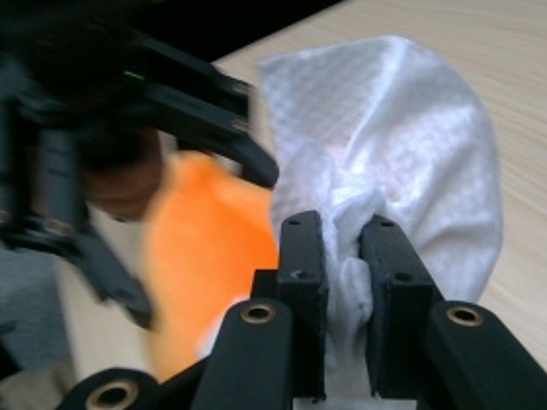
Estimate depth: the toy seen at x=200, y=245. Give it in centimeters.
Approximately 11.4cm.
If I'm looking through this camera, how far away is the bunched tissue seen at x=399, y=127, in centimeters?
Approximately 10.2cm.
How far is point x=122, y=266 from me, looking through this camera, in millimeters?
Approximately 144mm.
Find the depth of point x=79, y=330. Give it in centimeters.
Approximately 28.4cm.
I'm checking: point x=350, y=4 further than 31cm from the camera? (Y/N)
Y.
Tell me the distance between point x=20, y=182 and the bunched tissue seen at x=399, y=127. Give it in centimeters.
Approximately 13.8cm.
